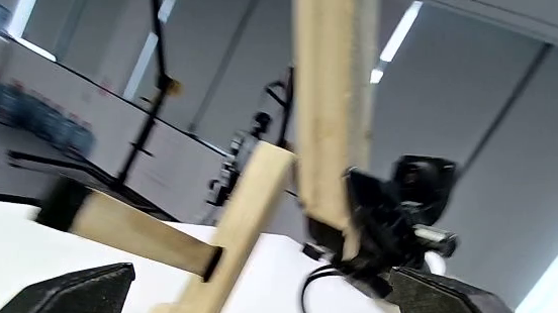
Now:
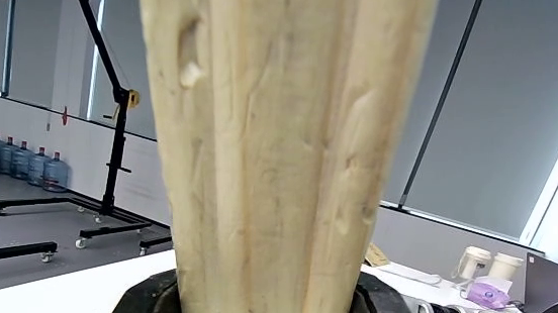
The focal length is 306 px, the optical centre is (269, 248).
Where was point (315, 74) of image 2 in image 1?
moved
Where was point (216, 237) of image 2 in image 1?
moved
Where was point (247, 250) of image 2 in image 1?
moved
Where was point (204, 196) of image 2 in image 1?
moved
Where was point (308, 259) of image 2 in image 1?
moved
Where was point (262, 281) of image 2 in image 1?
moved
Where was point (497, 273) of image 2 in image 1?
out of view
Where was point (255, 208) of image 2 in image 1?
moved
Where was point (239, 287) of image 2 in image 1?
moved
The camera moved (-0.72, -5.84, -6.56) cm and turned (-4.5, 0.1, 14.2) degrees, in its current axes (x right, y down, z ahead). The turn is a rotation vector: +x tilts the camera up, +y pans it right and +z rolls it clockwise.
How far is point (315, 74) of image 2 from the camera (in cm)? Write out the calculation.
Match in image 1: it moved, so can't triangulate
Depth by eye ≈ 4.9 cm
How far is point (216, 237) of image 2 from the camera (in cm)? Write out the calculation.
Match in image 1: it moved, so can't triangulate
Depth by eye ≈ 6.2 cm
